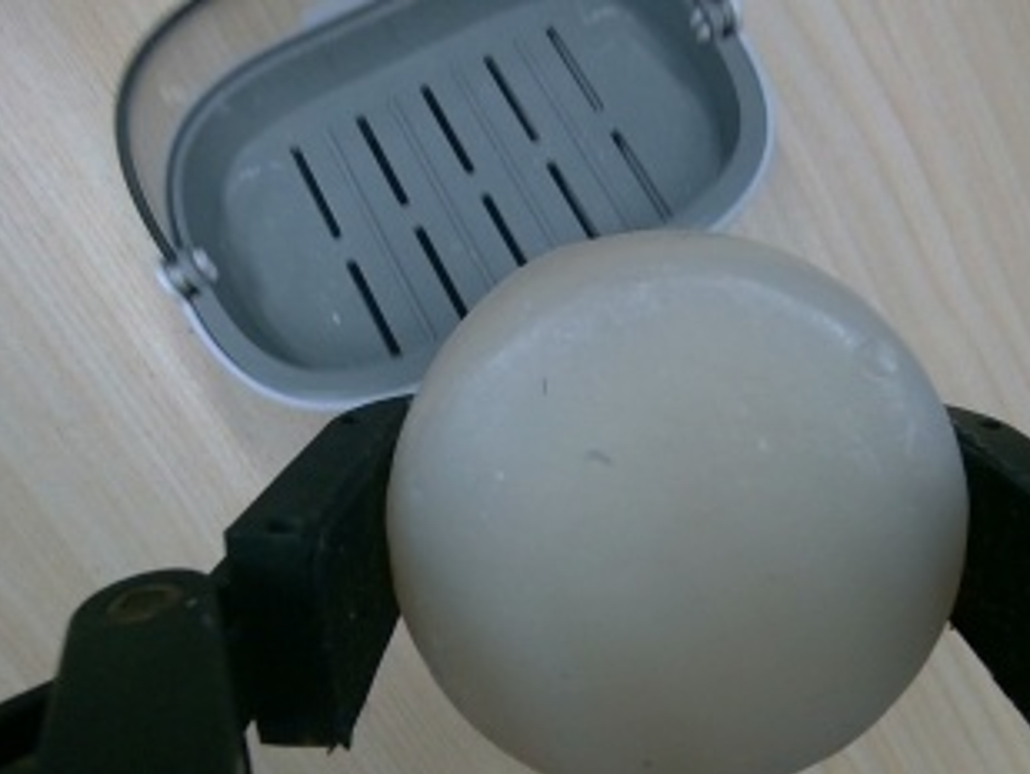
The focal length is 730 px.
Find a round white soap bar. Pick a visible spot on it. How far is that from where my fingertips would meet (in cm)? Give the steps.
Where the fingertips would meet: at (652, 442), depth ≈ 11.2 cm
Round white soap bar: at (681, 508), depth ≈ 7.4 cm
Forward = object depth − fingertip depth = 7.4 − 11.2 = -3.8 cm
Right of the fingertips ≈ 0.0 cm
Down from the fingertips ≈ 0.5 cm
Straight-line distance = √(forward² + right² + down²) = √((-3.8)² + 0.0² + 0.5²) = 3.8 cm
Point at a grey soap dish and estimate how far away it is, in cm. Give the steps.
Position in the image: (378, 145)
Edges: (138, 205), (738, 205)
Size in pixels = 738 − 138 = 600 px
Physical size ≈ 15.7 cm
Depth = focal length × physical size ÷ size in pixels = 730 × 15.7 ÷ 600 = 19.1 cm
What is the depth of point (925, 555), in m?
0.08
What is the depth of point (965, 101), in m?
0.22
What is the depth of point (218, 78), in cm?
18.5
